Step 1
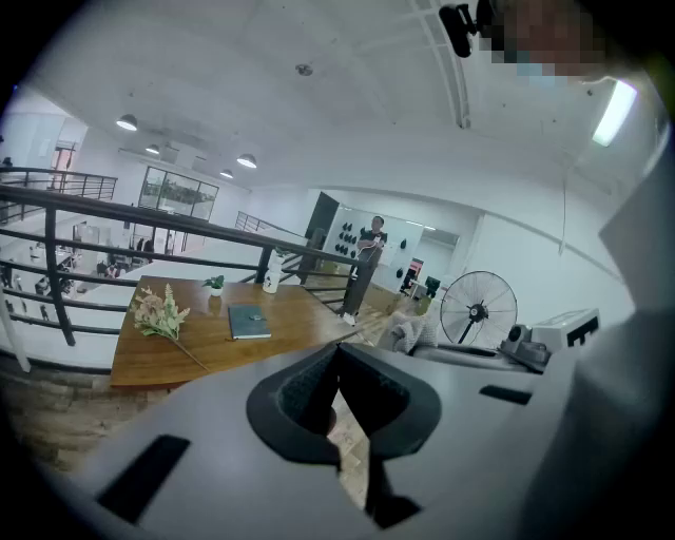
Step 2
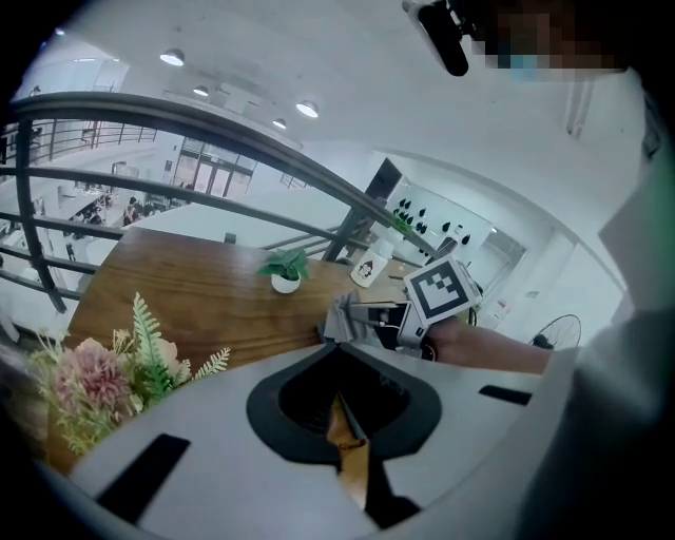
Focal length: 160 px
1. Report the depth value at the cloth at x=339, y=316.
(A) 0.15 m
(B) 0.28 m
(B) 0.28 m
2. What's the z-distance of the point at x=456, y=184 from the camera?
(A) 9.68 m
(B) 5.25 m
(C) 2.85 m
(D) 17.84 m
(C) 2.85 m
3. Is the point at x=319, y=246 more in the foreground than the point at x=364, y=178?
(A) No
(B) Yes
(B) Yes
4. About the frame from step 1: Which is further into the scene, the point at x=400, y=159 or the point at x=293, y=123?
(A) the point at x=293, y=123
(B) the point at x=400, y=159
(A) the point at x=293, y=123
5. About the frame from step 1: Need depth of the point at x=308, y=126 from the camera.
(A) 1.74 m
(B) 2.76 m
(B) 2.76 m
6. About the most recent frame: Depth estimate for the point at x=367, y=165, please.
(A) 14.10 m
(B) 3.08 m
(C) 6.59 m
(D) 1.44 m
(B) 3.08 m
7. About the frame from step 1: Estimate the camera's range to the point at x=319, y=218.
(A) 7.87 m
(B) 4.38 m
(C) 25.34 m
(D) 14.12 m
(B) 4.38 m
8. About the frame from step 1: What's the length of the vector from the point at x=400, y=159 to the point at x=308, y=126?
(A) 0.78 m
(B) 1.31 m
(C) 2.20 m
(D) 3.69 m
(C) 2.20 m
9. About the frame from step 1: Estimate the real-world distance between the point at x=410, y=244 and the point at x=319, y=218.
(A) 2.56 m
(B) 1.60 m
(A) 2.56 m
